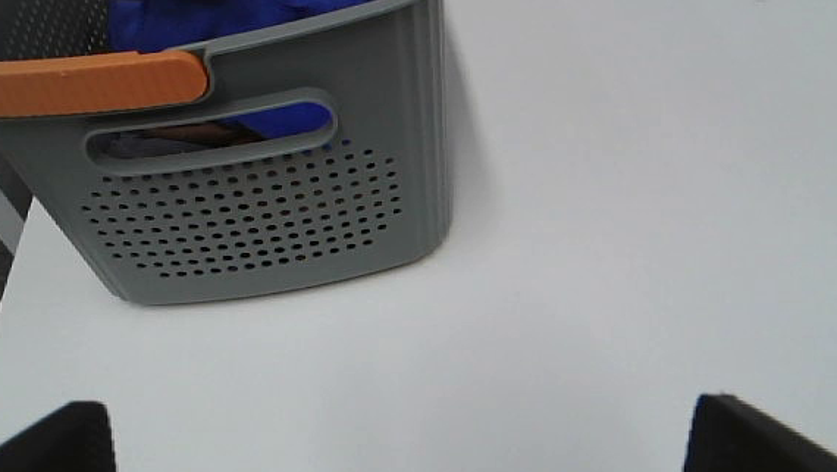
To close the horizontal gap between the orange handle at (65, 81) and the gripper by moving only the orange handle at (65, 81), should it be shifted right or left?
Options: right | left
right
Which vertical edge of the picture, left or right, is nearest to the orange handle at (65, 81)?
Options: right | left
left
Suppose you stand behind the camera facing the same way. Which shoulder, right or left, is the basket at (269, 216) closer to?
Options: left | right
left
